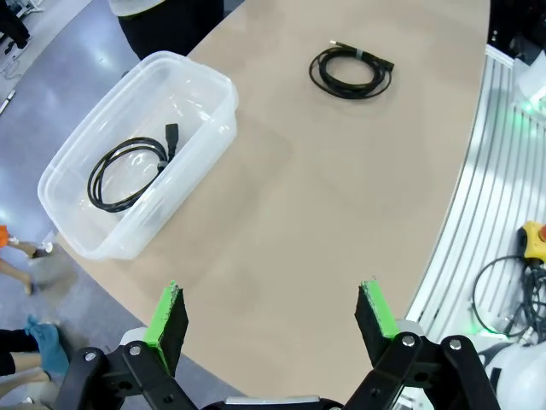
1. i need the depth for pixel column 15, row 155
It's roughly 177.7 cm from the lens.
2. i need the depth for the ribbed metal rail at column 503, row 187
It's roughly 59.4 cm from the lens.
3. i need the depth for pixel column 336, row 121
It's roughly 51.5 cm from the lens.
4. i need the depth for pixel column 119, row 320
It's roughly 132.8 cm from the lens.
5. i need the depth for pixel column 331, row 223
It's roughly 45.9 cm from the lens.
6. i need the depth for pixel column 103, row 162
It's roughly 50.1 cm from the lens.
